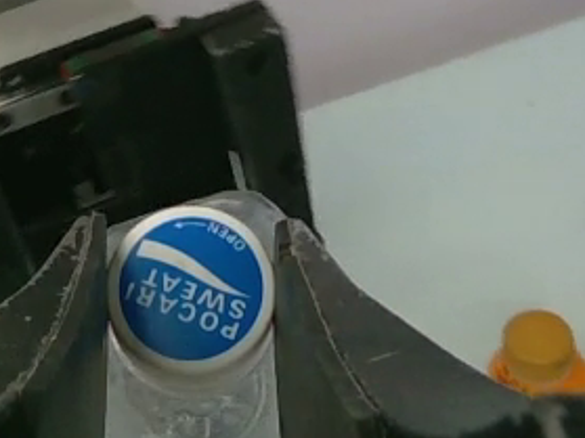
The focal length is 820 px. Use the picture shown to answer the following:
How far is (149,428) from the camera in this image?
16.6 centimetres

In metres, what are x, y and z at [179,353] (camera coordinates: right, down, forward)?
(-0.017, 0.020, 0.122)

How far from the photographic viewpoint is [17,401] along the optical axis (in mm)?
69

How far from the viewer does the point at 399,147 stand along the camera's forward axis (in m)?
0.81

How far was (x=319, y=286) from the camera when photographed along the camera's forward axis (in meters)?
0.11

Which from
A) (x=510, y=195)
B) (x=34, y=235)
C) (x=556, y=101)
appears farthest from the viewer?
(x=556, y=101)

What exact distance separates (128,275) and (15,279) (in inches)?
4.97

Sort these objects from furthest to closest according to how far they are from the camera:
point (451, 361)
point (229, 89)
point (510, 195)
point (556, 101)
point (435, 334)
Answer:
point (556, 101), point (510, 195), point (435, 334), point (229, 89), point (451, 361)

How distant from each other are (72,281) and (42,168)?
0.473ft

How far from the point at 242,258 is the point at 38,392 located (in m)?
0.06

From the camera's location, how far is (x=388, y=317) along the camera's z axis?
0.10 metres

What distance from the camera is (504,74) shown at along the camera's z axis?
856 millimetres

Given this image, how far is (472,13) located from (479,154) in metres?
0.22

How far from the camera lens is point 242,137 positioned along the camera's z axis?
9.31 inches

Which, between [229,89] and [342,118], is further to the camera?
[342,118]

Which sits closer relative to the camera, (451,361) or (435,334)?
(451,361)

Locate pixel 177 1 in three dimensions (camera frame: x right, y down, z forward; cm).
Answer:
(-11.9, -22.5, 82.4)

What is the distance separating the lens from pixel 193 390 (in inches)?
4.95

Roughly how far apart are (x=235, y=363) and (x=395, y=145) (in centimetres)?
70.9

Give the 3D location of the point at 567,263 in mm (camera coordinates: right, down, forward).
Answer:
(216, 33, 681)

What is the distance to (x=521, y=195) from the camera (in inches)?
29.14

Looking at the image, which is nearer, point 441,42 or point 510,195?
point 510,195

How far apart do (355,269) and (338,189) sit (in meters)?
0.10
